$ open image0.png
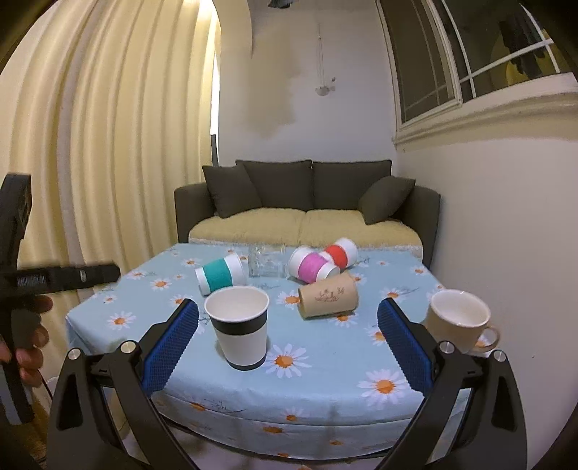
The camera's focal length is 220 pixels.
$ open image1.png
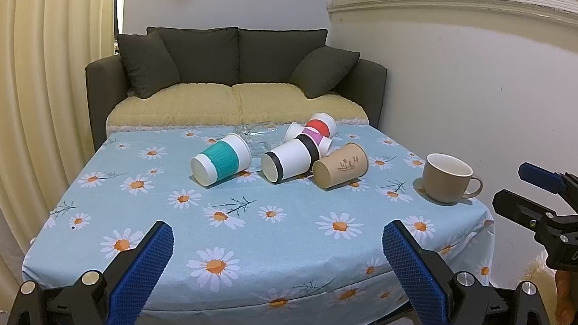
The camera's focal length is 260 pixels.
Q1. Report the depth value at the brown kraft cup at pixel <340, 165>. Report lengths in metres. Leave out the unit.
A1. 0.448

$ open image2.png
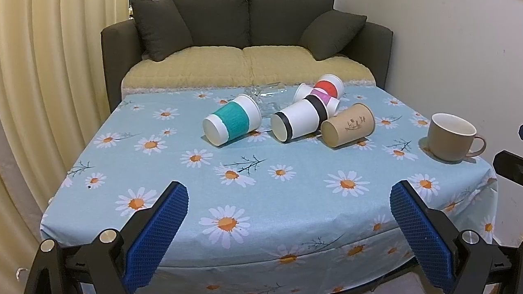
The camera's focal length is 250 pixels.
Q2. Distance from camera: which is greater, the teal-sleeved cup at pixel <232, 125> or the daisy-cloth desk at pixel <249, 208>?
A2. teal-sleeved cup

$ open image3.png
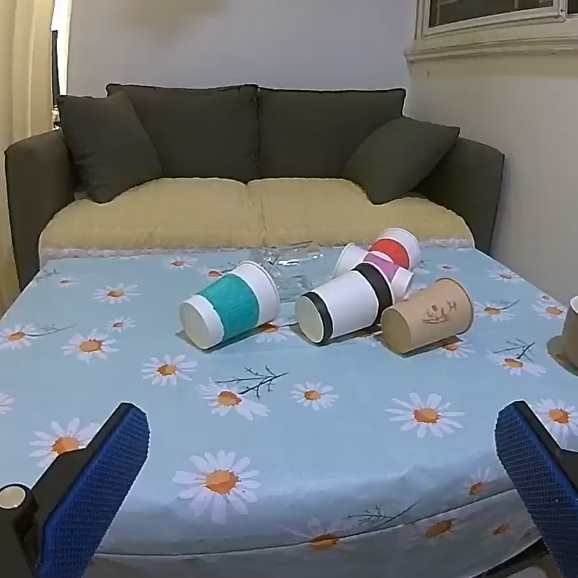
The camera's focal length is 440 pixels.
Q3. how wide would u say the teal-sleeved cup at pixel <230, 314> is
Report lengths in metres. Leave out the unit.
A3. 0.066

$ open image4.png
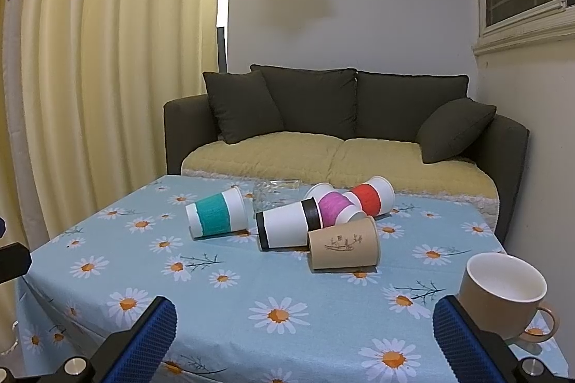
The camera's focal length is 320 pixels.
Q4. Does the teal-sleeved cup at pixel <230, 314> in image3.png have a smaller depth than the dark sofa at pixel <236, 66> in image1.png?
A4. Yep.

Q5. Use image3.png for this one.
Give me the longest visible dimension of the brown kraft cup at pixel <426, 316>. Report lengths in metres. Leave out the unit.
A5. 0.108

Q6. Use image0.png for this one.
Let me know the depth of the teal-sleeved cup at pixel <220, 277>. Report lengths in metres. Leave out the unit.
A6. 0.412

